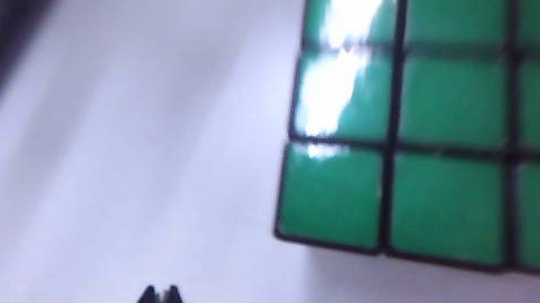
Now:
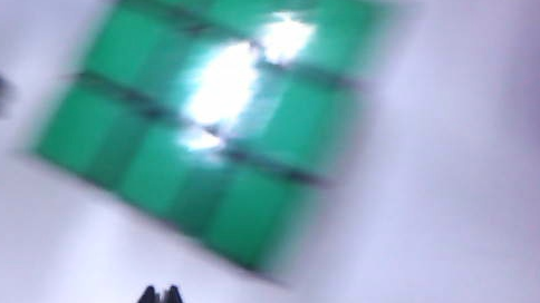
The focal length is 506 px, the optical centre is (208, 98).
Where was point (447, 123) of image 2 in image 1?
out of view
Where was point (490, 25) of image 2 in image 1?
out of view
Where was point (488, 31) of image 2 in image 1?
out of view
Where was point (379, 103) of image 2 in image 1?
out of view
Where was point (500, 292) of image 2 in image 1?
out of view
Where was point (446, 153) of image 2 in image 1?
out of view
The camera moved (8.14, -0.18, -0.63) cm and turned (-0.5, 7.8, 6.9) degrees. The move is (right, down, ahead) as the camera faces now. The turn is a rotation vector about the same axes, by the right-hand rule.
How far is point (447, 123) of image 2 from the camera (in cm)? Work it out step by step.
Same point in image 1: out of view, so can't triangulate
Depth ≈ 14.5 cm
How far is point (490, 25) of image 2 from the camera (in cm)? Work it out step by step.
Same point in image 1: out of view, so can't triangulate
Depth ≈ 14.9 cm
